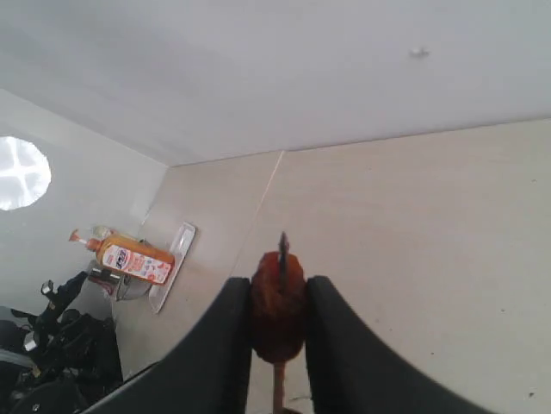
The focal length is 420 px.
Prompt: How far off is the surface at (291, 174) from the orange-labelled bottle at (133, 257)? Report lengths in m. Roughly is fine.
Response: approximately 0.6 m

Prompt: Could you estimate how far the orange-labelled bottle at (133, 257) is from the camera? Report lengths in m. Roughly is fine.
Response: approximately 1.2 m

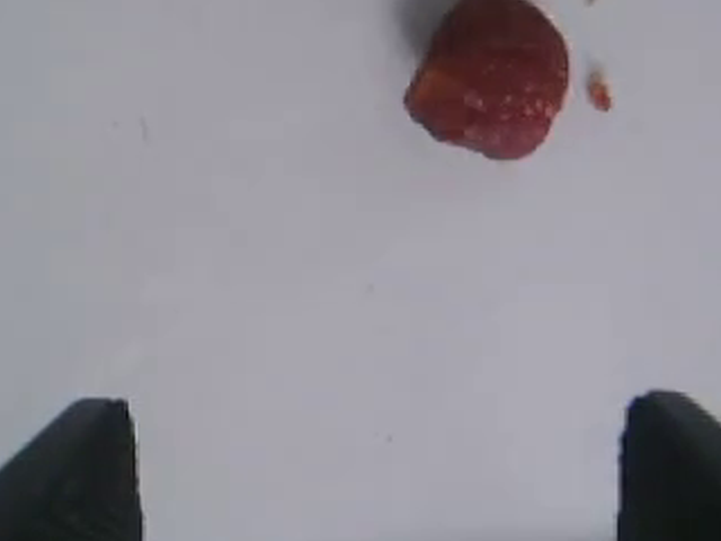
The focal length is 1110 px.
Prompt: How far off is the surface at (573, 21) from the surface at (194, 467)? Report lengths in m. Roughly is fine.
Response: approximately 0.1 m

Prompt: Could you estimate how far the surface at (122, 384) is from the camera? Report lengths in m. Roughly is fine.
Response: approximately 0.2 m

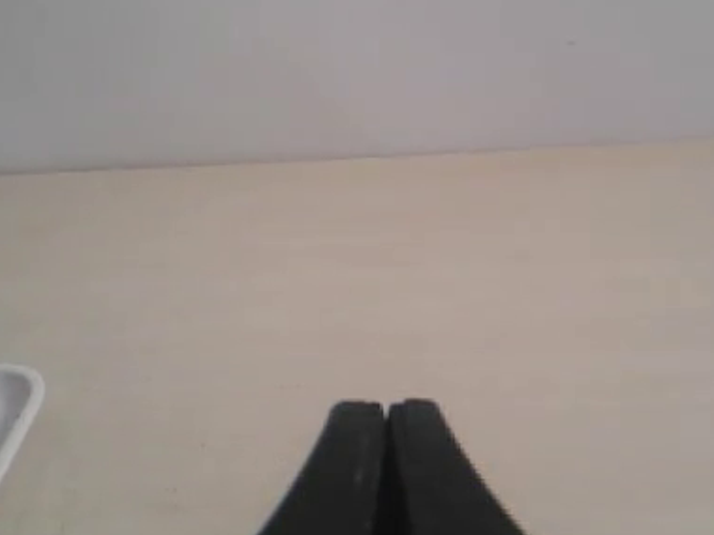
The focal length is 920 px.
Prompt: How far off is the surface at (247, 256) from the surface at (297, 181)? Report lengths in m. Roughly is fine.
Response: approximately 0.1 m

Prompt: Could you estimate how far the surface at (61, 505) is from the camera? Report lengths in m. Roughly is fine.
Response: approximately 0.4 m

